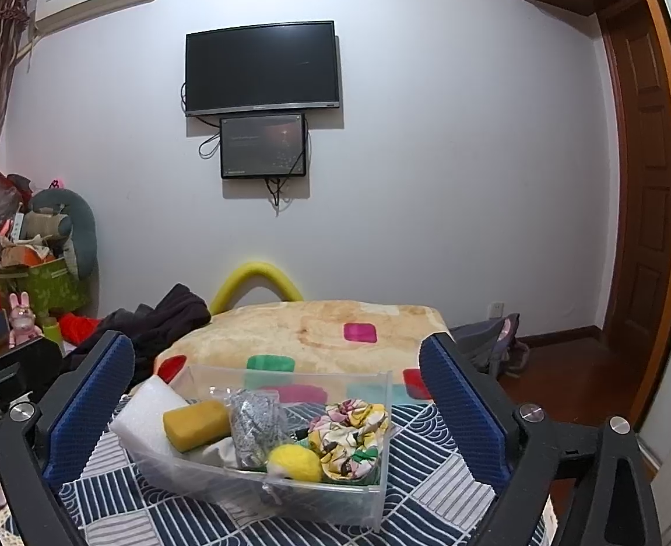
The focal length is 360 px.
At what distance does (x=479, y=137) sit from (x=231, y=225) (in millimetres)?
1314

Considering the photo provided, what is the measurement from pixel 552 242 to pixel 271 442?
6.547ft

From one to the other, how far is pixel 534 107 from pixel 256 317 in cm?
177.0

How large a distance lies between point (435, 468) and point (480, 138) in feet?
5.50

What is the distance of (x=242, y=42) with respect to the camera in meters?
1.39

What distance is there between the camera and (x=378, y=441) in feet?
0.97

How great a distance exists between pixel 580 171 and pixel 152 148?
7.761ft

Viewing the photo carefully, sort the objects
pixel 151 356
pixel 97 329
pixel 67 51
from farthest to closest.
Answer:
pixel 67 51 > pixel 97 329 > pixel 151 356

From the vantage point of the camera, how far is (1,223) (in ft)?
4.36

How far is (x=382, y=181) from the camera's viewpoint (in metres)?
1.66

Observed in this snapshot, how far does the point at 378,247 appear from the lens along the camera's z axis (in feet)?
5.69

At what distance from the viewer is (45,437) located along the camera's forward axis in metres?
0.06

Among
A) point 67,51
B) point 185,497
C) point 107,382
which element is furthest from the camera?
point 67,51

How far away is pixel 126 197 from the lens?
1603mm

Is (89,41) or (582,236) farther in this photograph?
(582,236)

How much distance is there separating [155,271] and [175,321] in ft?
3.01

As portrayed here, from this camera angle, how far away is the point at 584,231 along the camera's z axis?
70.11 inches

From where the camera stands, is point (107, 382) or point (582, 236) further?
point (582, 236)

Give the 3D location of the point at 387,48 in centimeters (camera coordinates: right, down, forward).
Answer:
(29.6, -106.7, 149.5)

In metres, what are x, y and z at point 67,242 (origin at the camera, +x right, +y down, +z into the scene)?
(-1.350, -0.131, 1.462)

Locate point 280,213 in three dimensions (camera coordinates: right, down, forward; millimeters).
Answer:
(-259, -278, 1672)

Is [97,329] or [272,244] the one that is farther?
[272,244]

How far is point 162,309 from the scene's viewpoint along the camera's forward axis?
0.99 meters
